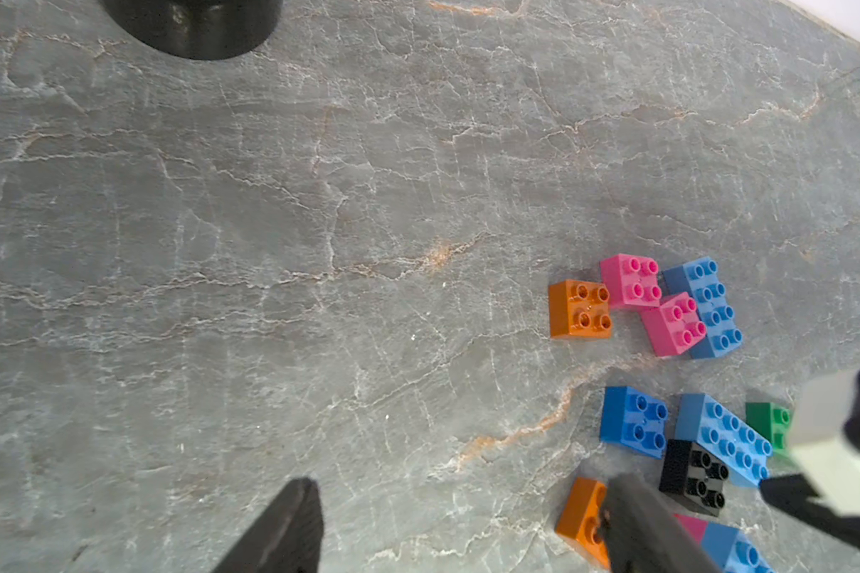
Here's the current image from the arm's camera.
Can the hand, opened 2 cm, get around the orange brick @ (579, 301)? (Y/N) N
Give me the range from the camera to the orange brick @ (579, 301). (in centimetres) 30
